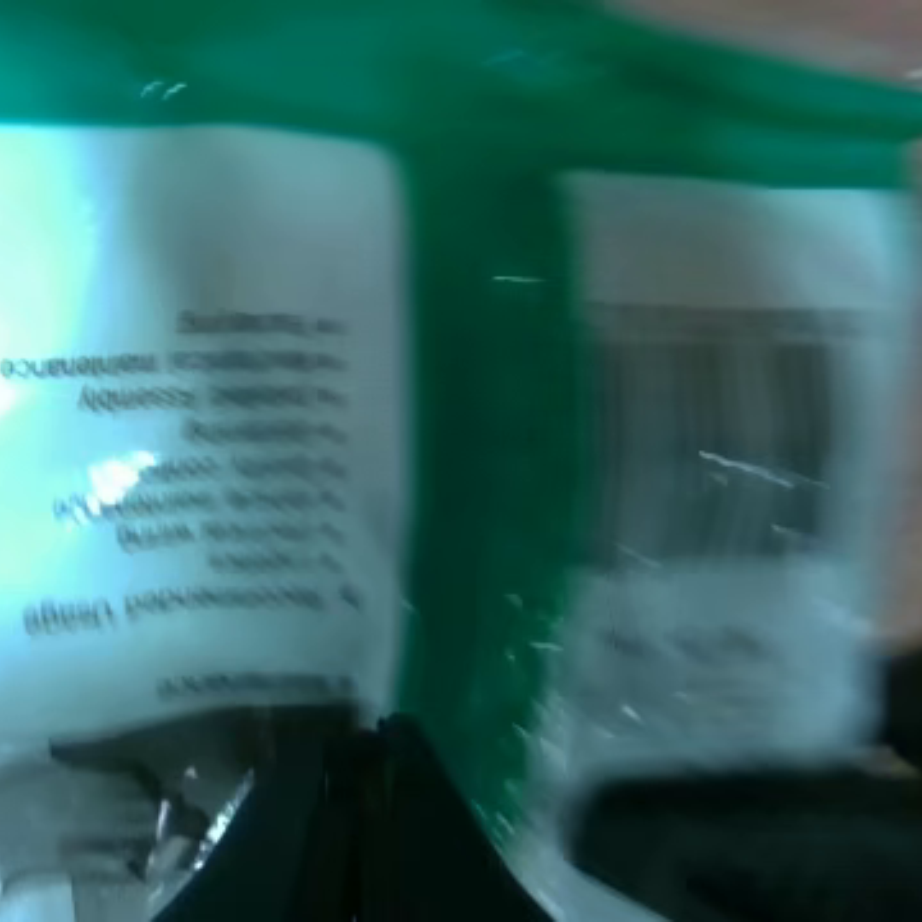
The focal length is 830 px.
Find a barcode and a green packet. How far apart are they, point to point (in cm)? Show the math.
Barcode: pixel (720, 382), depth ≈ 15.2 cm
Green packet: pixel (303, 344), depth ≈ 11.2 cm
Offset in the image plane ≈ 7.3 cm
Depth offset = 15.2 - 11.2 = 4.0 cm
Straight-line distance = √(offset in the image plane² + depth offset²) = √(7.3² + 4.0²) = 8.3 cm
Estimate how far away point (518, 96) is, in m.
0.117
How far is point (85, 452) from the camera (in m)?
0.101
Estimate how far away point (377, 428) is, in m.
0.120
